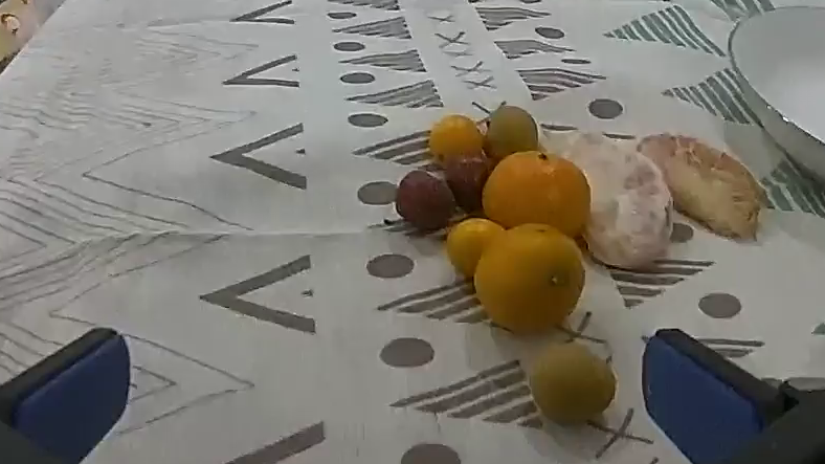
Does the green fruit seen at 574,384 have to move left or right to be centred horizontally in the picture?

left

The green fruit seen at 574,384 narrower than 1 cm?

no

